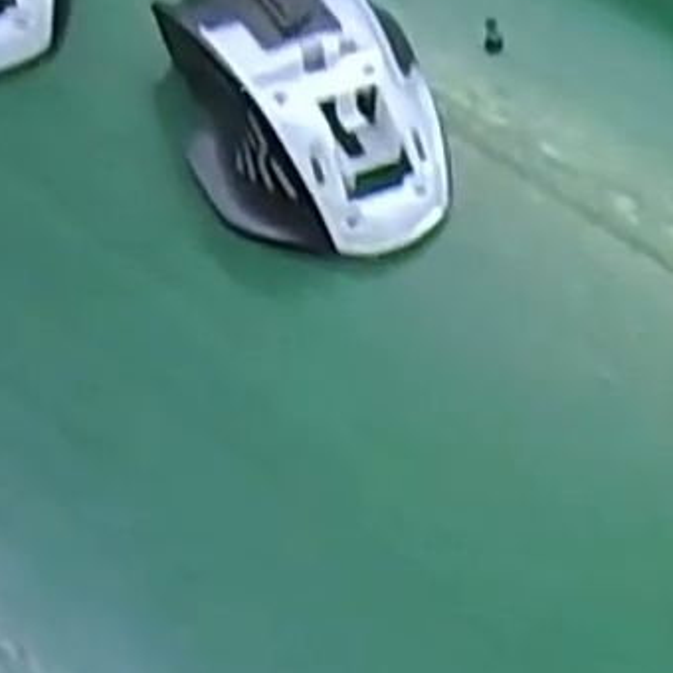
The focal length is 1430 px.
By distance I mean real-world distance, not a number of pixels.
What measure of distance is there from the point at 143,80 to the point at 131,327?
0.304ft

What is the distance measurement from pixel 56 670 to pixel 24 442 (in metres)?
0.07

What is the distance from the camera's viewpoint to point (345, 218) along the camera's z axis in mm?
411

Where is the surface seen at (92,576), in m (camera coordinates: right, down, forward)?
(-0.061, 0.060, 0.355)

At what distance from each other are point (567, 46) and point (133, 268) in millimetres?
164

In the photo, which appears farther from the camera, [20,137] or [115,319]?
[20,137]

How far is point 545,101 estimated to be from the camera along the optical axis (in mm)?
459

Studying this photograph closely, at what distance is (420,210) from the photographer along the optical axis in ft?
1.38

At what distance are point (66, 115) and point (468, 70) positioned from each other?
0.13m

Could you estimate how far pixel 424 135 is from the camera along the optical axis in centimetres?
42.2

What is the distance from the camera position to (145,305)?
41.0 centimetres

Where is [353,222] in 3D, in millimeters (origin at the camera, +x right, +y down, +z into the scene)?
(5, -33, 412)

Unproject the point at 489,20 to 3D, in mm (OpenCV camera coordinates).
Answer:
(51, -104, 476)

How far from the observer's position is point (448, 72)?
0.46m

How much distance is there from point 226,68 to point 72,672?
0.575 feet

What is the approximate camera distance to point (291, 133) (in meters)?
0.41

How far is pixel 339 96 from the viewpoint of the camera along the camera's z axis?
0.42 meters

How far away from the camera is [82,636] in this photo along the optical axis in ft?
1.13

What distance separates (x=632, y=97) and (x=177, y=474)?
19.7cm
